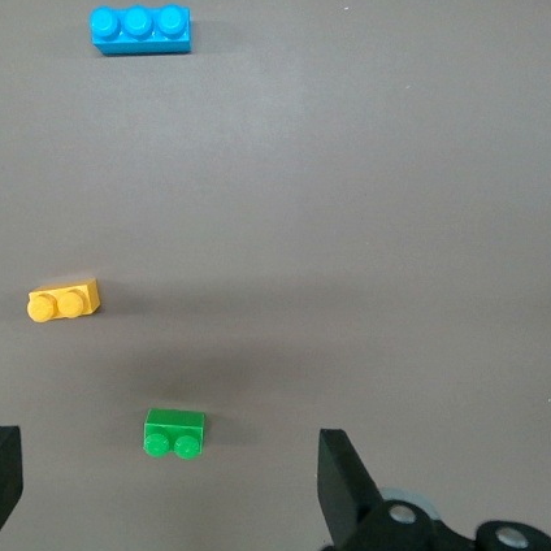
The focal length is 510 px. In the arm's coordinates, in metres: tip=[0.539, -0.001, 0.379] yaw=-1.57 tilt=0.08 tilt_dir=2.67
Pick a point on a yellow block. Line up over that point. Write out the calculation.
Yellow block: at (64, 302)
Spot straight below the gripper: (207, 251)
Error right in the image ≈ -0.144 m
Error up in the image ≈ -0.042 m
Image right, in the arm's axes = (cos(yaw), sin(yaw)) = (cos(-1.57), sin(-1.57)) = (0.001, -1.000)
Image up, in the arm's axes = (-sin(yaw), cos(yaw)) = (1.000, 0.001)
Move = error right × image right + error up × image up = -0.144 × (0.001, -1.000) + (-0.042) × (1.000, 0.001) = (-0.042, 0.144) m
Target = tip + move = (0.539, -0.001) + (-0.042, 0.144) = (0.497, 0.143) m
Length of the move = √((-0.042)² + 0.144²) = 0.150 m
Lined up already (within 0.02 m)? 0.150 ≥ 0.02, so no
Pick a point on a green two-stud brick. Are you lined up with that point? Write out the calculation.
Green two-stud brick: at (174, 434)
Spot straight below the gripper: (207, 251)
Error right in the image ≈ -0.037 m
Error up in the image ≈ -0.188 m
Image right, in the arm's axes = (cos(yaw), sin(yaw)) = (cos(-1.57), sin(-1.57)) = (0.001, -1.000)
Image up, in the arm's axes = (-sin(yaw), cos(yaw)) = (1.000, 0.001)
Move = error right × image right + error up × image up = -0.037 × (0.001, -1.000) + (-0.188) × (1.000, 0.001) = (-0.188, 0.037) m
Target = tip + move = (0.539, -0.001) + (-0.188, 0.037) = (0.351, 0.036) m
Length of the move = √((-0.188)² + 0.037²) = 0.192 m
Lined up (within 0.02 m)? 0.192 ≥ 0.02, so no
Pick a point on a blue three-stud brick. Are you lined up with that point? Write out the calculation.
Blue three-stud brick: at (142, 29)
Spot straight below the gripper: (207, 251)
Error right in the image ≈ -0.057 m
Error up in the image ≈ 0.221 m
Image right, in the arm's axes = (cos(yaw), sin(yaw)) = (cos(-1.57), sin(-1.57)) = (0.001, -1.000)
Image up, in the arm's axes = (-sin(yaw), cos(yaw)) = (1.000, 0.001)
Move = error right × image right + error up × image up = -0.057 × (0.001, -1.000) + 0.221 × (1.000, 0.001) = (0.221, 0.057) m
Target = tip + move = (0.539, -0.001) + (0.221, 0.057) = (0.760, 0.056) m
Length of the move = √(0.221² + 0.057²) = 0.228 m
Lined up (within 0.02 m)? 0.228 ≥ 0.02, so no
